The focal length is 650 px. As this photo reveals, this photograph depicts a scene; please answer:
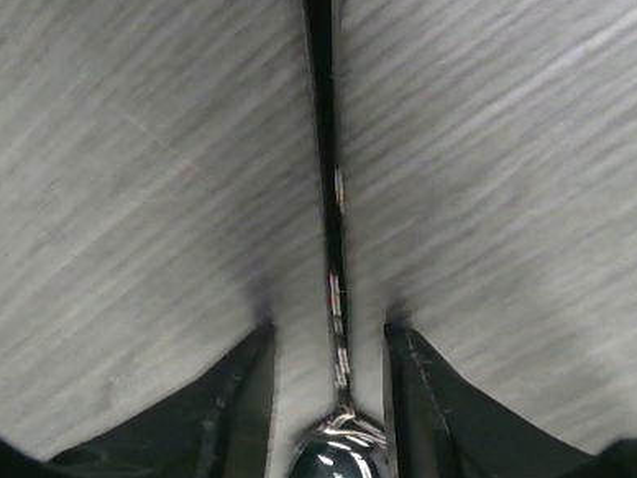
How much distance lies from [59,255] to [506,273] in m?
0.097

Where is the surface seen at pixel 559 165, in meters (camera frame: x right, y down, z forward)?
(0.047, -0.014, 0.124)

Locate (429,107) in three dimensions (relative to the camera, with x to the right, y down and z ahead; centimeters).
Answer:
(2.0, -2.4, 11.9)

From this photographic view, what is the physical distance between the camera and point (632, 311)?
14.4cm

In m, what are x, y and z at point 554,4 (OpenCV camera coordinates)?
(0.040, -0.039, 0.108)

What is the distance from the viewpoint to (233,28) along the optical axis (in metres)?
0.112

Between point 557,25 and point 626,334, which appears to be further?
point 626,334

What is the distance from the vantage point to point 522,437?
8.1cm

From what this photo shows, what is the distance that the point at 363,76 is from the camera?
0.116 metres

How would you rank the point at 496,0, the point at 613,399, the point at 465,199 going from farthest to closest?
the point at 613,399, the point at 465,199, the point at 496,0

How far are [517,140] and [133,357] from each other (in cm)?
10.1

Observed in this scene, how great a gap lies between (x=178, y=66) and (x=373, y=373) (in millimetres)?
85

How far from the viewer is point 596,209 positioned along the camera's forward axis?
0.129 m

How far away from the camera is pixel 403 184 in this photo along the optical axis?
12.8cm

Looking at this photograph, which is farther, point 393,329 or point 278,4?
point 393,329

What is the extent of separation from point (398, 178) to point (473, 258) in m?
0.026

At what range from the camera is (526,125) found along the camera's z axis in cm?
12.0

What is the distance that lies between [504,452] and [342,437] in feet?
0.303

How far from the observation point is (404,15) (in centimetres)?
11.0

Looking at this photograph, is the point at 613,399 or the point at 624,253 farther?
the point at 613,399

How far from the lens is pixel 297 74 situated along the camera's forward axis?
11.6 centimetres

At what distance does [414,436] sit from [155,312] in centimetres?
6.7

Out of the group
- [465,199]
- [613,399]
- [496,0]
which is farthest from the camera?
[613,399]
